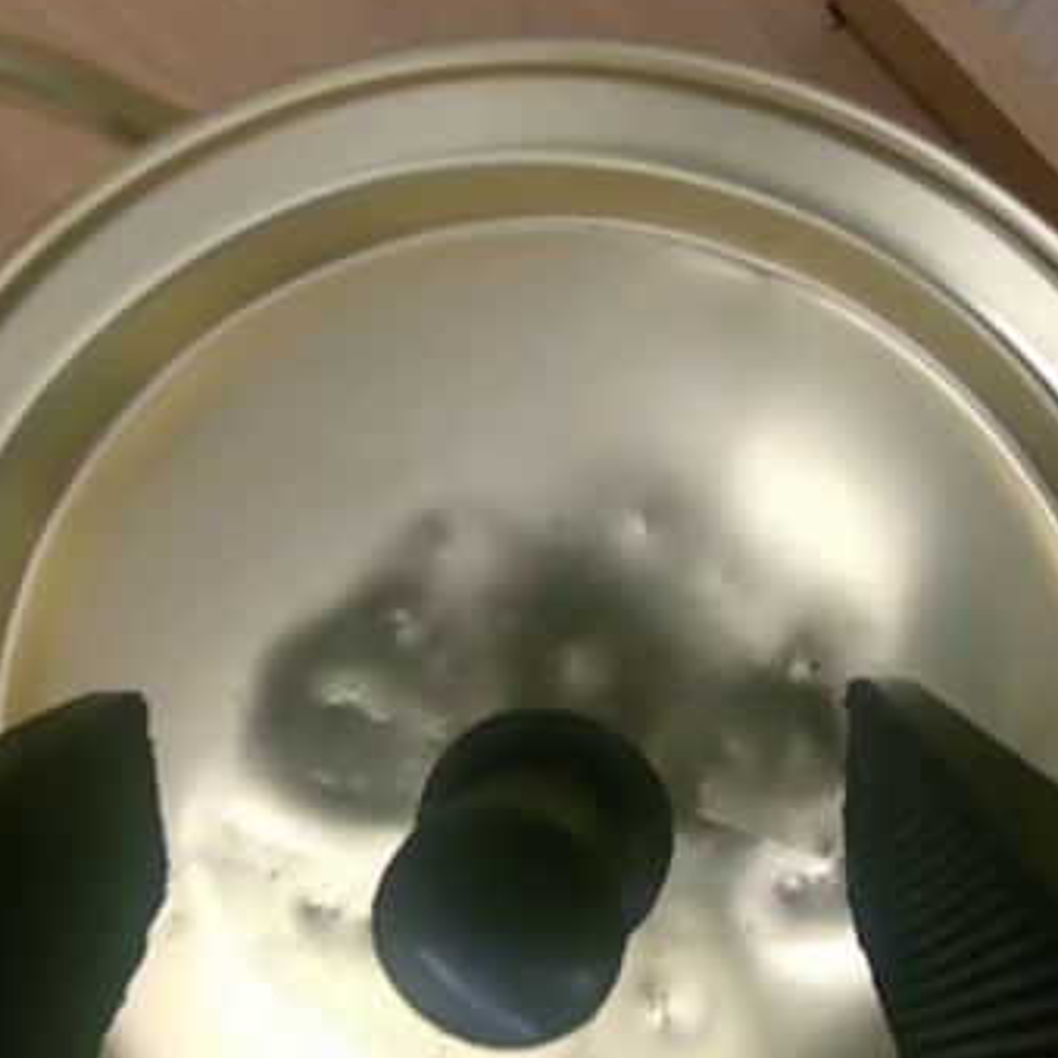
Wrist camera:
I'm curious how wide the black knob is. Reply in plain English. The black knob: about 0.9 inches.
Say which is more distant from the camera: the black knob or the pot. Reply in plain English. The pot lies farther out.
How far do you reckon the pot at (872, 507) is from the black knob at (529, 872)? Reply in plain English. Somewhere around 2.1 inches.
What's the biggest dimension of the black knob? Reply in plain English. I'd guess 1.3 inches.
